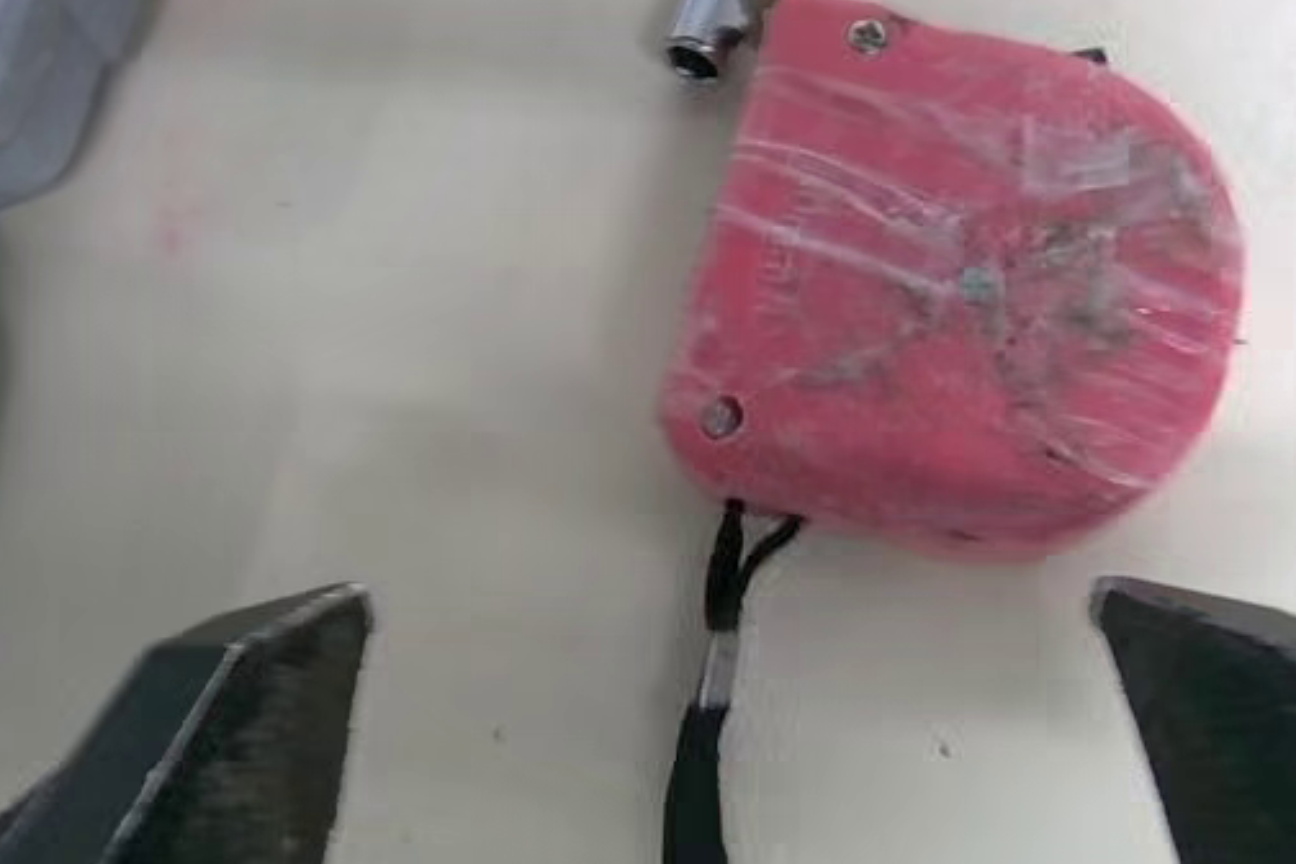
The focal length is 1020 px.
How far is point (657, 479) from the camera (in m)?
0.12
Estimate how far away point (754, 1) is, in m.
0.13
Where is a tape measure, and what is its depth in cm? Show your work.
Position in the image: (955, 299)
Edges: (709, 230), (1230, 360)
Apparent span = sqrt((1230 - 709)^2 + (360 - 230)^2) = 537 px
Physical span: about 5.6 cm
Distance from the camera = focal length * physical span / apparent span = 1020 * 5.6 / 537 = 10.6 cm
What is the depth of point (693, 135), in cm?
12.9
